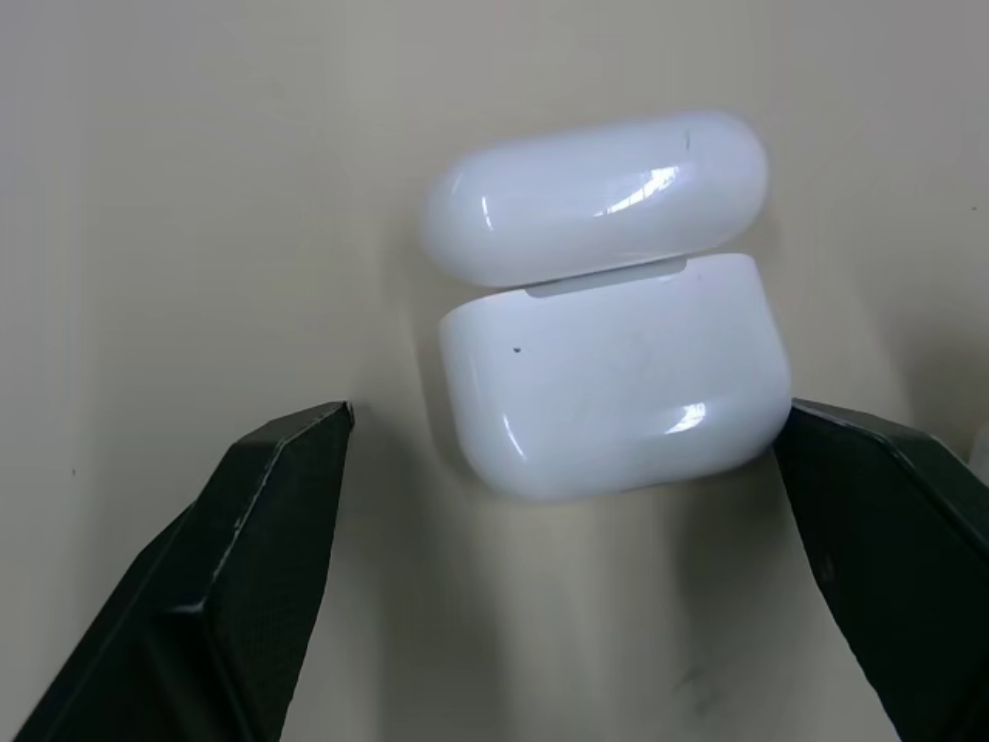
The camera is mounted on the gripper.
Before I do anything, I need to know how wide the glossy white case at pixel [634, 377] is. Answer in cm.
3.0
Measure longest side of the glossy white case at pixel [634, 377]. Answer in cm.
4.7
